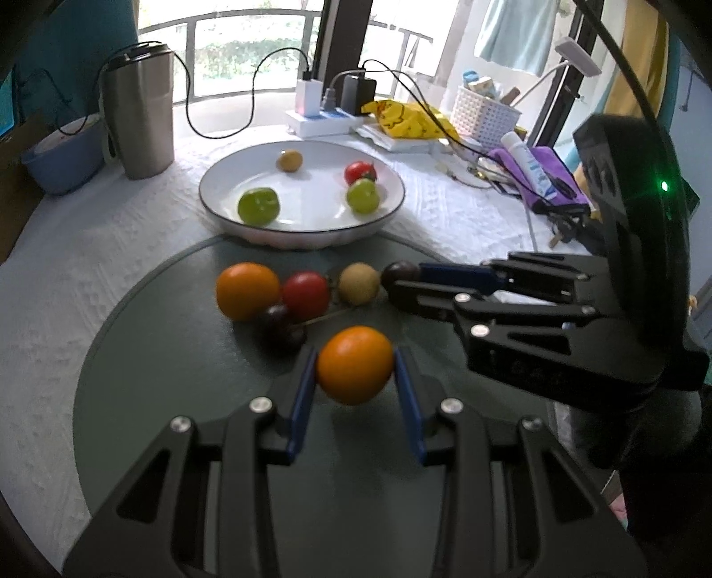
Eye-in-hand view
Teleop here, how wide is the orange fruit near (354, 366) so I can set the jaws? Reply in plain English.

roughly 35 mm

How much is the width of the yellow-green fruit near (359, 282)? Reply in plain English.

About 25 mm across.

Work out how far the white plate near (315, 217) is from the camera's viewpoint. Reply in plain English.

Roughly 217 mm from the viewpoint.

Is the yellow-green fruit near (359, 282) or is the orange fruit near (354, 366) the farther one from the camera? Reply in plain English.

The yellow-green fruit lies farther out.

